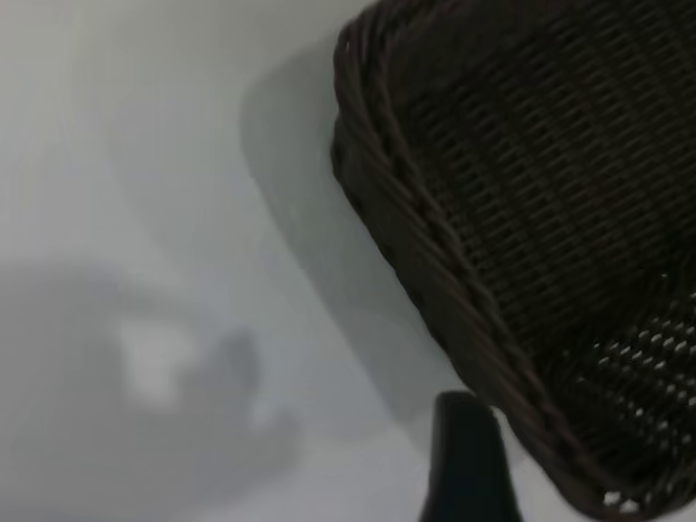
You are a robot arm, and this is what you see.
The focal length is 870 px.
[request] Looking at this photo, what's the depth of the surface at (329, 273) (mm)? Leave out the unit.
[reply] 367
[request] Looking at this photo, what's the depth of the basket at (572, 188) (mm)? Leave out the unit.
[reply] 395
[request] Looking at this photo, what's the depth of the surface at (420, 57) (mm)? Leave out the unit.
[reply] 331
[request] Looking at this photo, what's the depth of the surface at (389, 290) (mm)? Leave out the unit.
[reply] 375
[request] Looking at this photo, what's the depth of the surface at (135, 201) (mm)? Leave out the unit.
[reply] 346
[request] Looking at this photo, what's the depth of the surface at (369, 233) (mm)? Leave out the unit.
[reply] 375
